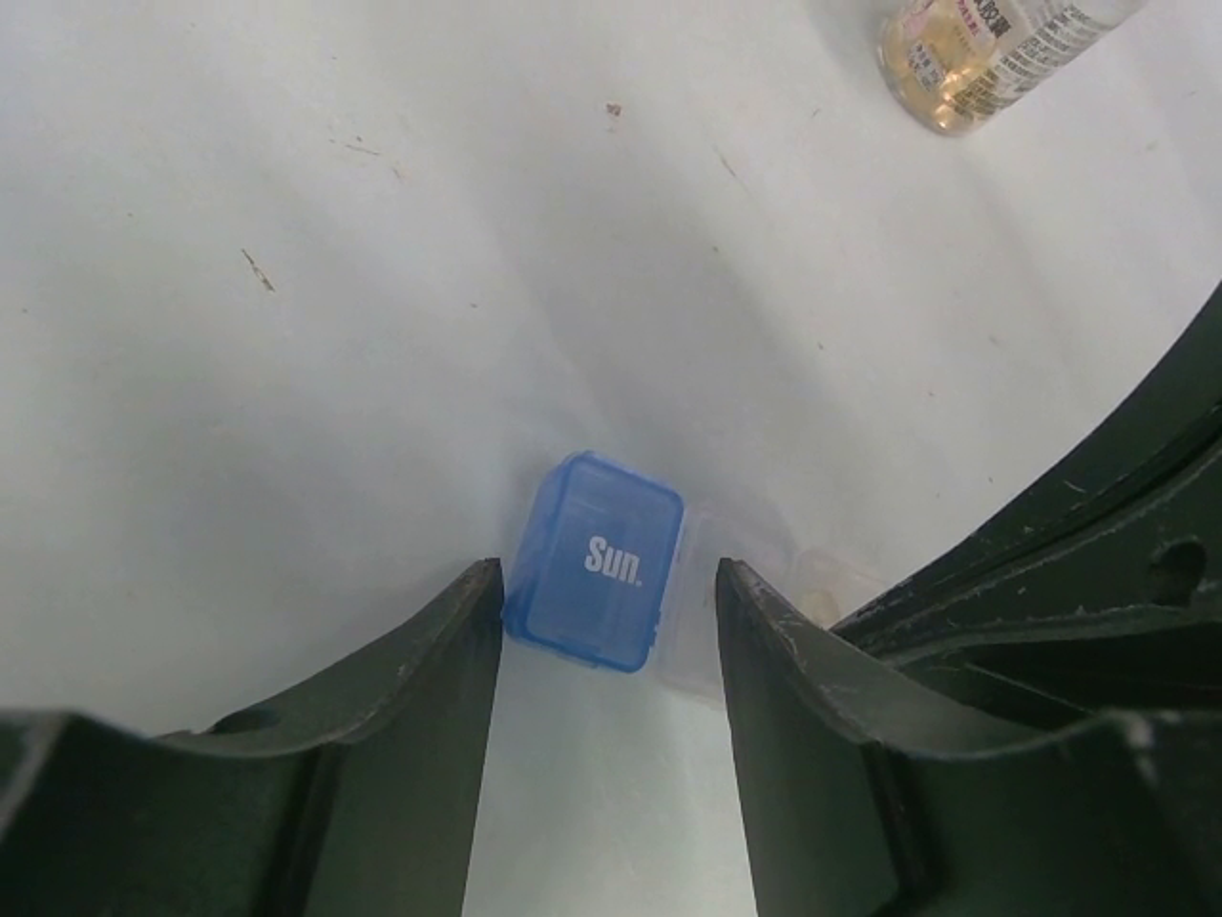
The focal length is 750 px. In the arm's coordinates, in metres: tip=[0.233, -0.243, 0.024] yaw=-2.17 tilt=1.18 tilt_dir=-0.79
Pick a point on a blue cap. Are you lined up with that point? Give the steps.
Blue cap: pixel (596, 554)
Going straight down, the gripper lands at: (608, 553)
Error right in the picture ~ -0.004 m
Error up in the picture ~ -0.001 m
Picture right, in the arm's axes = (cos(yaw), sin(yaw)) = (cos(-2.17), sin(-2.17)) = (-0.564, -0.826)
Picture up, in the arm's axes = (-sin(yaw), cos(yaw)) = (0.826, -0.564)
Move = error right * picture right + error up * picture up = -0.004 * (-0.564, -0.826) + (-0.001) * (0.826, -0.564) = (0.001, 0.004) m
Goal = tip + move = (0.233, -0.243) + (0.001, 0.004) = (0.234, -0.239) m
Length of the move = sqrt(0.001**2 + 0.004**2) = 0.004 m
Lined up (within 0.02 m)? 0.004 < 0.02, so yes
